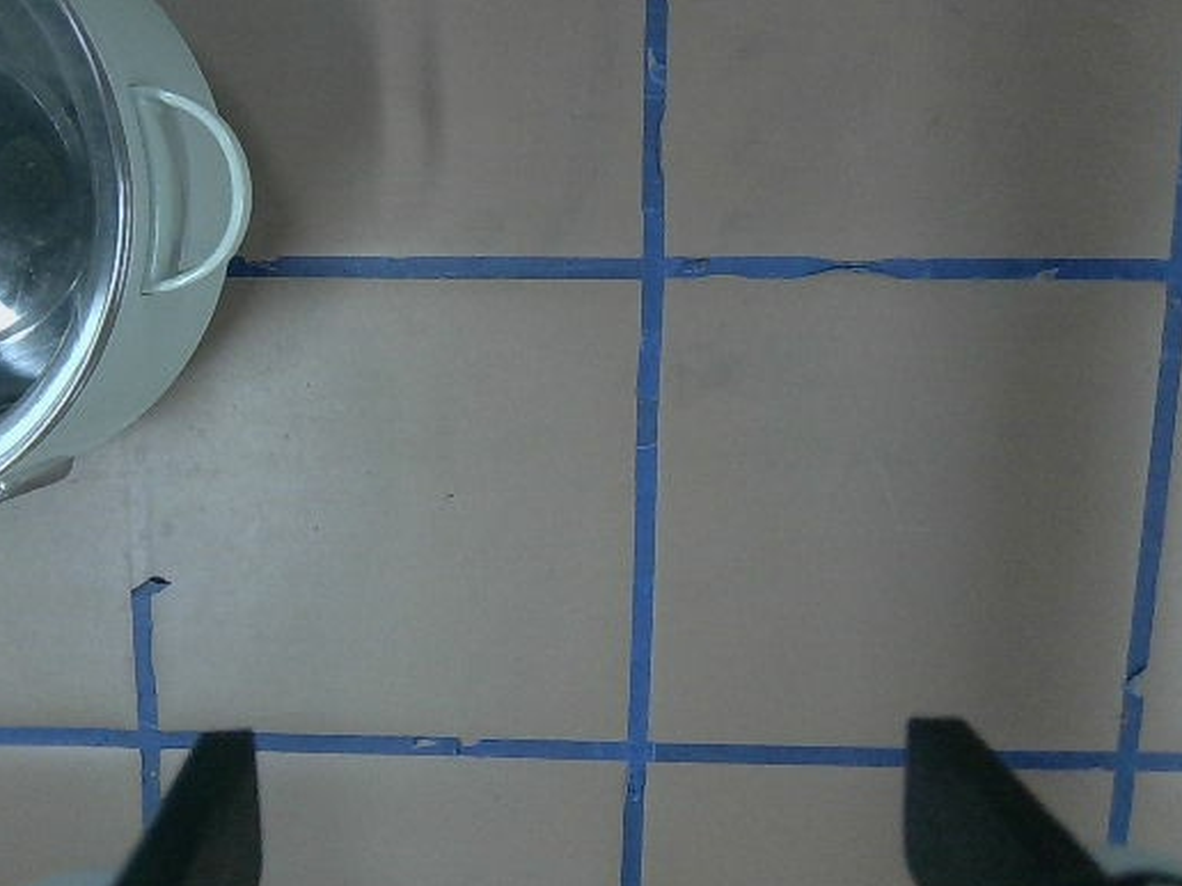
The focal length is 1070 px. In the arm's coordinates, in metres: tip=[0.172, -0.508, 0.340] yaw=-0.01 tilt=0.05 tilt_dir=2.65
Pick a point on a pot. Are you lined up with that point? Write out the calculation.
Pot: pixel (140, 390)
Spot straight below the gripper: (555, 422)
Gap right in the picture ≈ -0.170 m
Gap up in the picture ≈ 0.027 m
Picture right, in the arm's axes = (cos(yaw), sin(yaw)) = (cos(-0.01), sin(-0.01)) = (1.000, -0.010)
Picture up, in the arm's axes = (-sin(yaw), cos(yaw)) = (0.010, 1.000)
Move = gap right × picture right + gap up × picture up = -0.170 × (1.000, -0.010) + 0.027 × (0.010, 1.000) = (-0.170, 0.029) m
Target = tip + move = (0.172, -0.508) + (-0.170, 0.029) = (0.002, -0.479) m
Length of the move = √((-0.170)² + 0.029²) = 0.172 m
Lined up (within 0.02 m)? 0.172 ≥ 0.02, so no
